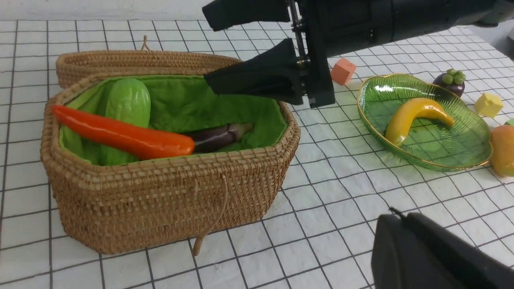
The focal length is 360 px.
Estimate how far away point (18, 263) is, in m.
0.38
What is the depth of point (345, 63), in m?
0.73
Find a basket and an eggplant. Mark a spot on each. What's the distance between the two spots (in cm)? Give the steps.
Basket: at (136, 206), depth ≈ 35.4 cm
Eggplant: at (450, 80), depth ≈ 72.3 cm
Difference across the image ≈ 53.3 cm
Depth difference = 72.3 - 35.4 = 36.9 cm
Total distance = sqrt(difference across the image^2 + depth difference^2) = sqrt(53.3^2 + 36.9^2) = 64.8 cm
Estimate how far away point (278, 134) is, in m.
0.44
